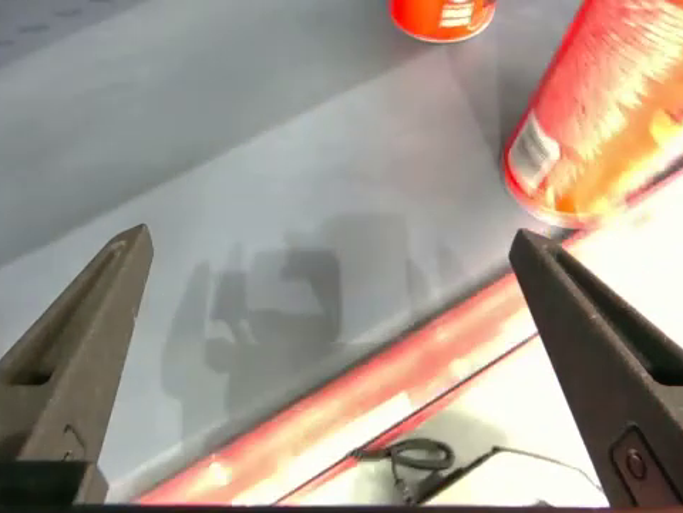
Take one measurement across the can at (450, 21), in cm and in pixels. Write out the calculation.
Physical span ≈ 6.0 cm
Endpoints: (394, 21), (490, 21)
Span in pixels = 490 − 394 = 96 px
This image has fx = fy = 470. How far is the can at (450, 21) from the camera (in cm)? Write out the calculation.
Depth = focal length × physical span / span in pixels = 470 × 6.0 / 96 = 29.4 cm
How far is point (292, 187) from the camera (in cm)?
26.5
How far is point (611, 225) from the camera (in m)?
0.250
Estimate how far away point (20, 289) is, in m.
0.251
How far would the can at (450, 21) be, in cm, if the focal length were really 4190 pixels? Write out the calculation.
Depth = focal length × physical span / span in pixels = 4190 × 6.0 / 96 = 261.9 cm
